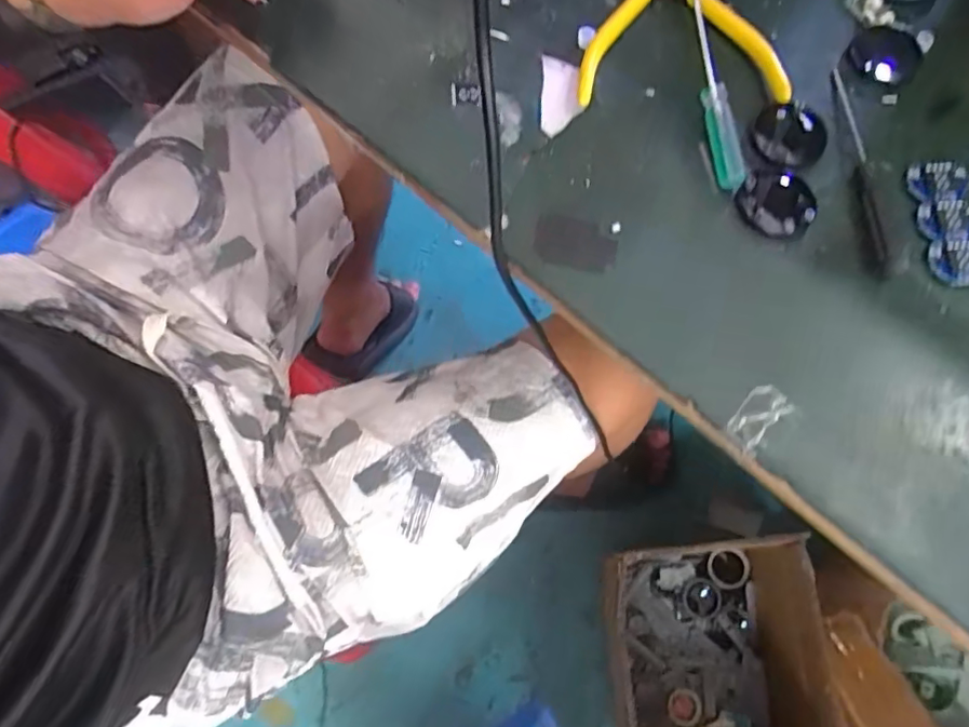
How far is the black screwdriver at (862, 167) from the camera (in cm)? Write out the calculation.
Opposite edges: (840, 72), (883, 279)
Real size parallel to the image plane ≈ 10.7 cm
Size in the image = √((883 - 840)² + (279 - 72)²) = 211 px
Focal length ≈ 620 px
Distance from the camera = focal length × real size / size in the image = 620 × 10.7 / 211 = 31.4 cm
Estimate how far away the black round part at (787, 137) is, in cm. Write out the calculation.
Opposite edges: (748, 136), (827, 136)
Real size parallel to the image plane ≈ 4.1 cm
Size in the image = 827 - 748 = 79 px
Distance from the camera = focal length × real size / size in the image = 620 × 4.1 / 79 = 32.2 cm
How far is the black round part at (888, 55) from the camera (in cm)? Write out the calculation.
Opposite edges: (853, 37), (913, 74)
Real size parallel to the image plane ≈ 3.8 cm
Size in the image = √((913 - 853)² + (74 - 37)²) = 70 px
Distance from the camera = focal length × real size / size in the image = 620 × 3.8 / 70 = 33.7 cm
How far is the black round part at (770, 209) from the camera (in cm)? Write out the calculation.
Opposite edges: (733, 205), (817, 205)
Real size parallel to the image plane ≈ 4.1 cm
Size in the image = 817 - 733 = 84 px
Distance from the camera = focal length × real size / size in the image = 620 × 4.1 / 84 = 30.3 cm
